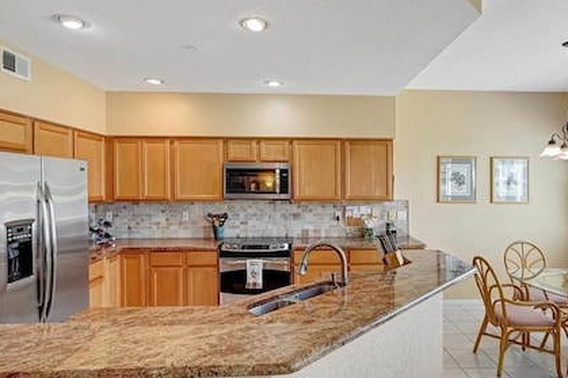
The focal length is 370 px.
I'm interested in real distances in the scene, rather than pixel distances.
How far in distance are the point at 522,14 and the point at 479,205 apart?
269 centimetres

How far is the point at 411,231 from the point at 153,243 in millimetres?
3052

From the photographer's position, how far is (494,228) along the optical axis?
14.5 ft

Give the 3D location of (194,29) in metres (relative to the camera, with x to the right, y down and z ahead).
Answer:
(-0.56, -1.03, 2.41)

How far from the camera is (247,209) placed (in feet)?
15.0

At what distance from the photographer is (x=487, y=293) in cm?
296

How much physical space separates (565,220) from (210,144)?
4496 mm

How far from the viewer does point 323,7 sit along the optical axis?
1.99m

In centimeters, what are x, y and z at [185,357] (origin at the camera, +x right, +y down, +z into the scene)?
(-28, 49, 113)

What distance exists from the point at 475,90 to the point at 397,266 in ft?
10.1

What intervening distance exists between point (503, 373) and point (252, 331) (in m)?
2.60

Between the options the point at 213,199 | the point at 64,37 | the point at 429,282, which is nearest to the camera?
the point at 429,282

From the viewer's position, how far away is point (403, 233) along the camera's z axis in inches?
177

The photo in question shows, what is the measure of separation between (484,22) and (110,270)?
394 centimetres

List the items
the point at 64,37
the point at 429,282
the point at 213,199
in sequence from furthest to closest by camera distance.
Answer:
1. the point at 213,199
2. the point at 64,37
3. the point at 429,282

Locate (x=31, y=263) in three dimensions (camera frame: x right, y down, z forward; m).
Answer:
(-1.57, 0.47, 2.52)

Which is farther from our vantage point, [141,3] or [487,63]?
[487,63]

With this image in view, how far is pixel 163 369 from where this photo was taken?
107 cm

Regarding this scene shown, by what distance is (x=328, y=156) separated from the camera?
13.8 ft

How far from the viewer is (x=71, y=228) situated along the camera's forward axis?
2888 mm

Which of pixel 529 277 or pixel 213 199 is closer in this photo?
pixel 529 277

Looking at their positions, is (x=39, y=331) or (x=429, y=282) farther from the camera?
(x=429, y=282)

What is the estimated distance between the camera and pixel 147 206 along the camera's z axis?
15.1 ft
